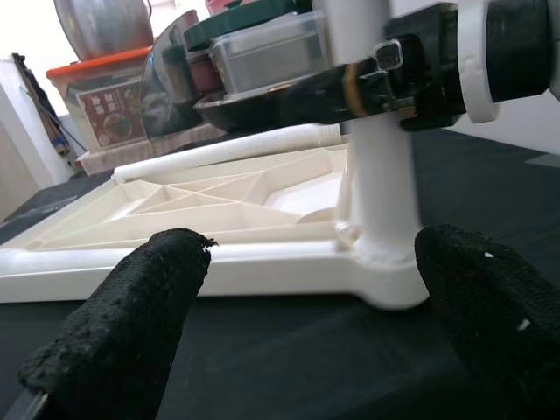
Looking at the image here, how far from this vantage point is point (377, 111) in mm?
181

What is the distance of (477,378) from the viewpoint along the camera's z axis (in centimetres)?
7.6

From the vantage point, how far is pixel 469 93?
161mm

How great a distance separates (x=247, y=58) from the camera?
0.825m

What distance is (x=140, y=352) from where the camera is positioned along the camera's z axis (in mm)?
65

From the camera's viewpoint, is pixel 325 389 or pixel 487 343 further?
pixel 325 389

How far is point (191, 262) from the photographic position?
9.0 centimetres

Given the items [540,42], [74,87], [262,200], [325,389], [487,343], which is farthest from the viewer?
[74,87]

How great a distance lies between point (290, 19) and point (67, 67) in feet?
2.255

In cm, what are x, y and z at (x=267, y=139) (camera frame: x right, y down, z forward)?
(-2.2, -9.6, 48.4)

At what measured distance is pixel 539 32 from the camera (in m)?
0.145

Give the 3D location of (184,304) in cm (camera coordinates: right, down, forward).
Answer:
(-2.4, 2.3, 8.5)

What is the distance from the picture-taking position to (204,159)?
0.489 meters

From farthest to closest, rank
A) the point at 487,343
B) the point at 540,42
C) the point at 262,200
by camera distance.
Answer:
the point at 262,200, the point at 540,42, the point at 487,343

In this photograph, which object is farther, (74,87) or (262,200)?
(74,87)

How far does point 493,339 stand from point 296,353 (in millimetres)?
182

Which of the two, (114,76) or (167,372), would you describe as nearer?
(167,372)

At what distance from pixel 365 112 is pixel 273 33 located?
28.61 inches

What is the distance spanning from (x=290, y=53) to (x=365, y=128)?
0.722 meters

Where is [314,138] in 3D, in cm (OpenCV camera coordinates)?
(4.1, -9.6, 47.8)

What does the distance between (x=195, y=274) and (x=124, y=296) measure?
2.8 cm

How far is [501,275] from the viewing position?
68 millimetres

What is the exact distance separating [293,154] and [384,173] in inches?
11.23
